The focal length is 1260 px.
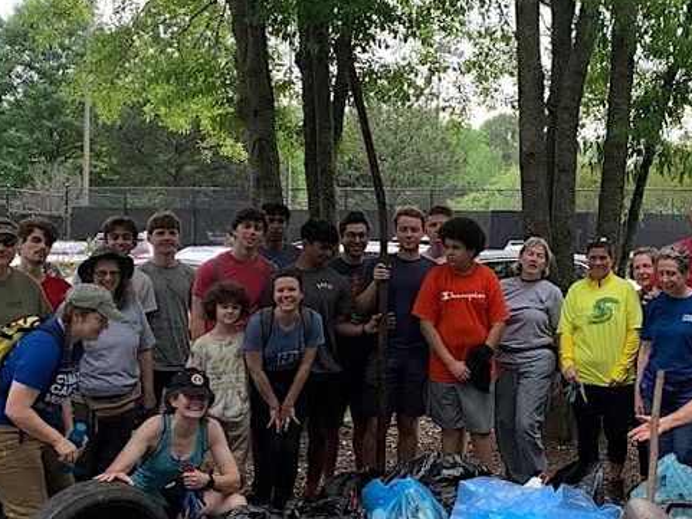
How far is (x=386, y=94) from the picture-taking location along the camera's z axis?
12.5 m

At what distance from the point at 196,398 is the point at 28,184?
2111 inches

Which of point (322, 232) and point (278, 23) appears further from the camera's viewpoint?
point (278, 23)

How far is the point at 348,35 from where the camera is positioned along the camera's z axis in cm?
1029

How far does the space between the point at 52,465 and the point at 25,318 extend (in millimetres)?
742

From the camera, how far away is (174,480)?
6693 millimetres

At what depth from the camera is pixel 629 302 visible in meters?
7.56

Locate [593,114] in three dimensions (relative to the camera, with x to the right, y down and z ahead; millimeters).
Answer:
(2321, -1371, 11665)

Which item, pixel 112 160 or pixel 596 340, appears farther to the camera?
pixel 112 160

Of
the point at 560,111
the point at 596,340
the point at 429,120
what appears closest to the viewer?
the point at 596,340

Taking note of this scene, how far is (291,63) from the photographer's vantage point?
1413 cm

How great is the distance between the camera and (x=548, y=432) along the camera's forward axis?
32.2 ft

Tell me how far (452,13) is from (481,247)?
4.00 m

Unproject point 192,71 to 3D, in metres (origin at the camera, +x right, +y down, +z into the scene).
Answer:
(-1.68, -2.11, 14.51)

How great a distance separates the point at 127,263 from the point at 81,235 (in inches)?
1299

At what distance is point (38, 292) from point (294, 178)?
33366 millimetres

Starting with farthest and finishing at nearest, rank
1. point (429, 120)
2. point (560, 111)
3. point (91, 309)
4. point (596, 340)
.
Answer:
point (429, 120), point (560, 111), point (596, 340), point (91, 309)

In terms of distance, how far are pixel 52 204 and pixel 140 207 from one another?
306cm

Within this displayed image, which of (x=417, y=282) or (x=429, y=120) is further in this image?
(x=429, y=120)

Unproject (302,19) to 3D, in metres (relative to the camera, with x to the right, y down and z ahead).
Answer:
(-0.31, -1.82, 9.71)

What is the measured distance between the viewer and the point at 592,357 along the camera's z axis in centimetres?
760

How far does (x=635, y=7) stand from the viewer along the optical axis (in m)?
9.38

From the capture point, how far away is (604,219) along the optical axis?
33.5 ft
